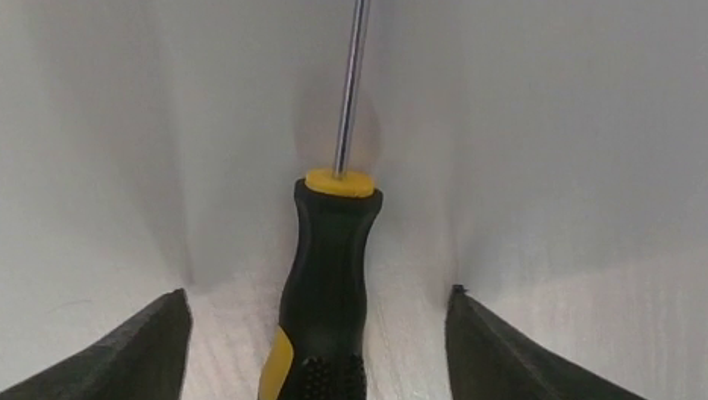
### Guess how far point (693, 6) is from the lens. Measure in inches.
5.2 inches.

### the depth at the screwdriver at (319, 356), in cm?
13.8 centimeters.

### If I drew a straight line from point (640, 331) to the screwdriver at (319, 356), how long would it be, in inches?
3.1 inches.

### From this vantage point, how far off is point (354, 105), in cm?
13.8 centimeters.

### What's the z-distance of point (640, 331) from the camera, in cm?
15.9 centimeters.

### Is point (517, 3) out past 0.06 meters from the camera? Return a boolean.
True

